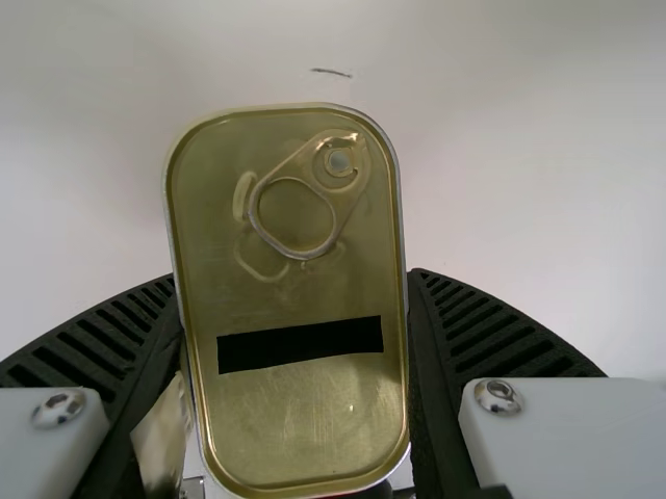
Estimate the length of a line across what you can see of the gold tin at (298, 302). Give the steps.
Physical size ~ 5.6 cm
Edges: (181, 312), (406, 293)
Size in the image = sqrt((406 - 181)**2 + (312 - 293)**2) = 226 px
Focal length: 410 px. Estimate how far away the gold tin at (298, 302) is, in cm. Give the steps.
Depth = focal length * physical size / size in the image = 410 * 5.6 / 226 = 10.2 cm
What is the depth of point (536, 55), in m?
0.25
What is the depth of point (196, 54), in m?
0.21
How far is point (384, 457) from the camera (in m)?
0.11
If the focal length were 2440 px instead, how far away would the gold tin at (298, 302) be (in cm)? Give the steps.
Depth = focal length * physical size / size in the image = 2440 * 5.6 / 226 = 60.5 cm
